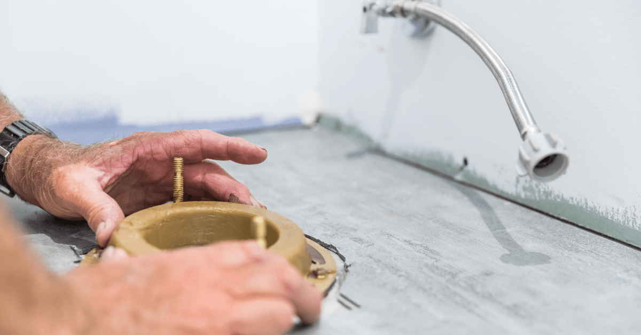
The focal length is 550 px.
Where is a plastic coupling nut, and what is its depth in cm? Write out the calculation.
Position in the image: (542, 157)
Opposite edges: (516, 162), (567, 152)
Size in the image = √((567 − 516)² + (162 − 152)²) = 52 px
Real size ≈ 3.4 cm
Distance from the camera = focal length × real size ÷ size in the image = 550 × 3.4 ÷ 52 = 36.0 cm
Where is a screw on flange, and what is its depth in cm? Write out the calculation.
Position in the image: (178, 180)
Opposite edges: (177, 157), (179, 201)
Size in the image = √((179 − 177)² + (201 − 157)²) = 44 px
Real size ≈ 3.4 cm
Distance from the camera = focal length × real size ÷ size in the image = 550 × 3.4 ÷ 44 = 42.5 cm
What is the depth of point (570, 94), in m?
0.460
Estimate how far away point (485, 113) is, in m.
0.539
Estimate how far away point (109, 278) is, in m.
0.285
